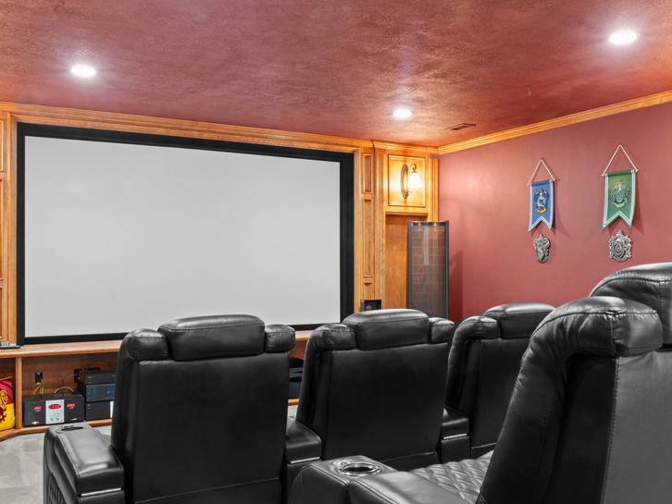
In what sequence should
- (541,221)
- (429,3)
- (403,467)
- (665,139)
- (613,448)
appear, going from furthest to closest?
(541,221), (665,139), (429,3), (403,467), (613,448)

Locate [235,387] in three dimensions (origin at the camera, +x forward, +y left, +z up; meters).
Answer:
(2.12, 0.32, -0.44)

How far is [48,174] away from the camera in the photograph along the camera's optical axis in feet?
19.1

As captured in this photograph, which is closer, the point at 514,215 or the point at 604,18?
the point at 604,18

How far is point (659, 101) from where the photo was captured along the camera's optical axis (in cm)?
497

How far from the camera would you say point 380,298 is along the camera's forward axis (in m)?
7.23

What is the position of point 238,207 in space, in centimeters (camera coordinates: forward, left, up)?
(660, 96, 44)

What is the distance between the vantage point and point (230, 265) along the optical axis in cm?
656

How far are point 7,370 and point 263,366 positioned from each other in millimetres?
4230

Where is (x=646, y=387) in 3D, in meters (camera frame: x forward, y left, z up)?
(0.99, -0.48, -0.21)

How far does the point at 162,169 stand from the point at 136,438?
4.54 m

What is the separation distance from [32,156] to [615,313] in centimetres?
572

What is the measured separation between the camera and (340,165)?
7144mm

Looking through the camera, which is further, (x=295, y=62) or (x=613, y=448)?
(x=295, y=62)

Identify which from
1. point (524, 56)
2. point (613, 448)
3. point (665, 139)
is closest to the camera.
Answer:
point (613, 448)

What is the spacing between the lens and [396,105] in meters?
5.53

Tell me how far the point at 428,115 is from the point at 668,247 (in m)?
2.31

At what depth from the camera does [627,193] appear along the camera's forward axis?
518 centimetres

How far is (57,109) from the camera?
5.79 meters

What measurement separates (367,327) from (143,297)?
4375mm

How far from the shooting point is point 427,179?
7.50 meters

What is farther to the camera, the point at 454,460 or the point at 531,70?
the point at 531,70

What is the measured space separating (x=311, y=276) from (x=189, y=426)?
16.1 ft
